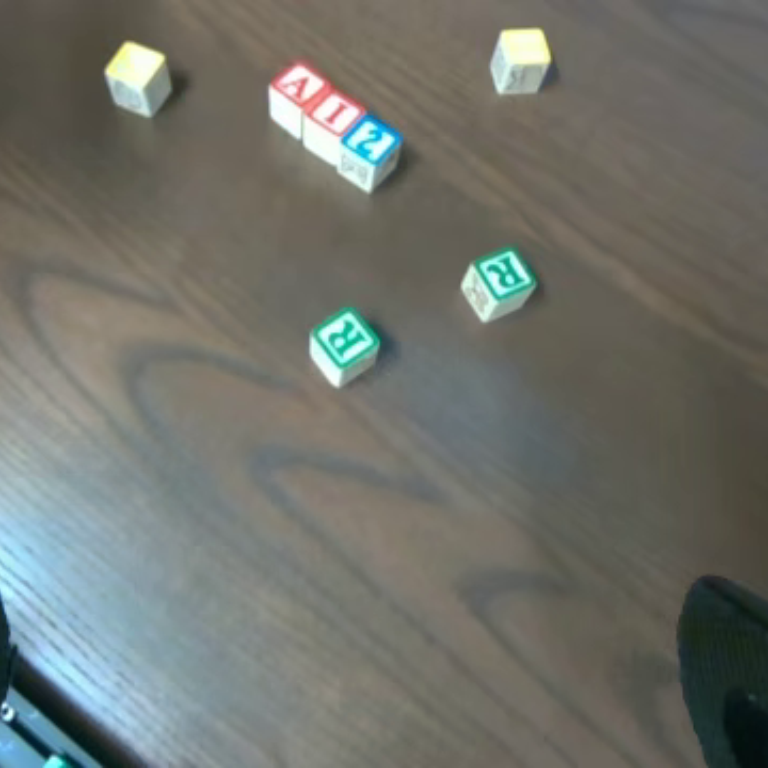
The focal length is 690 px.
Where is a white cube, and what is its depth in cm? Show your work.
Pixel: (299, 86)
Edges: (278, 122), (311, 67)
Size in pixels = sqrt((311 - 278)^2 + (122 - 67)^2) = 64 px
Real size ≈ 4.1 cm
Distance = focal length * real size / size in pixels = 690 * 4.1 / 64 = 44.2 cm
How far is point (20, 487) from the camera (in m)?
0.38
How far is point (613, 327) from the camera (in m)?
0.43
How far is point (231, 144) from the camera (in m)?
0.47
